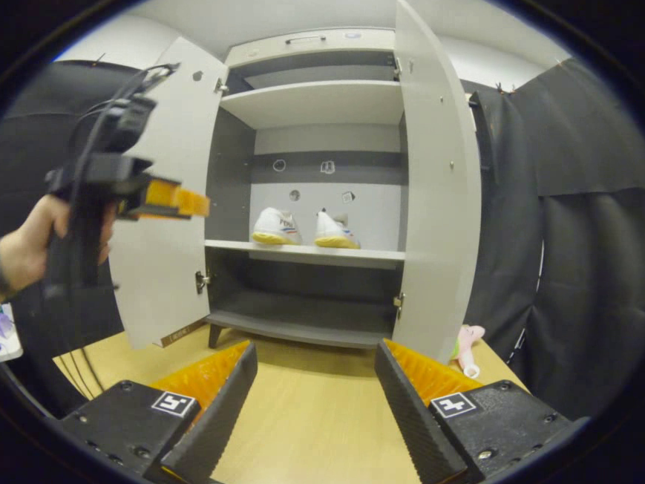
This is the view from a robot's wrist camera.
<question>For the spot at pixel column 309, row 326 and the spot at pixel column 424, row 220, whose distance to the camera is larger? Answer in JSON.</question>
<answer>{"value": "spot at pixel column 309, row 326"}</answer>
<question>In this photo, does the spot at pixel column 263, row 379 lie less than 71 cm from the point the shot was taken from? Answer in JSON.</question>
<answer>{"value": true}</answer>
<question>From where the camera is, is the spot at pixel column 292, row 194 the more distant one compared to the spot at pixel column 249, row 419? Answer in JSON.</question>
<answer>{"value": true}</answer>
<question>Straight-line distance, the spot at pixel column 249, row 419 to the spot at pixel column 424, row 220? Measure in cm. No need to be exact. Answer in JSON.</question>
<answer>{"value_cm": 48}</answer>
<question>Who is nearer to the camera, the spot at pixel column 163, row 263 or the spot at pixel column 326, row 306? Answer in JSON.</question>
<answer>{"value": "spot at pixel column 163, row 263"}</answer>
